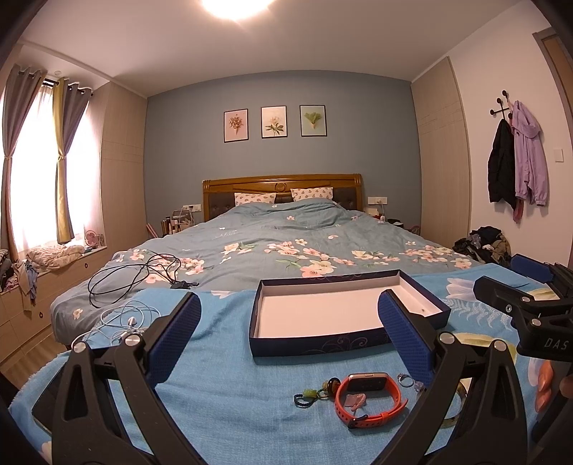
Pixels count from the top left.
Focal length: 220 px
Which is farther away in this picture, the point at [154, 215] or the point at [282, 224]? Return JSON.
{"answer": "point at [154, 215]"}
At what distance from the camera does the point at [135, 225] appear in metres? Return JSON.
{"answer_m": 2.28}
Let me know the depth of the point at [378, 166]. Use metres. Return JSON.
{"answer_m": 2.38}
how far away is the point at [154, 215] from the point at [378, 166]
Use metres. Return JSON.
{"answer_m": 2.90}
What is the distance between the camera and the point at [398, 157] in metres? Return JSON.
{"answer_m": 2.35}
Can you tell how far the point at [174, 120] is from the camera in metres? Return JSON.
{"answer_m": 2.30}
Camera-to-point at [326, 71] range in metres? Return JSON.
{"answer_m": 2.17}
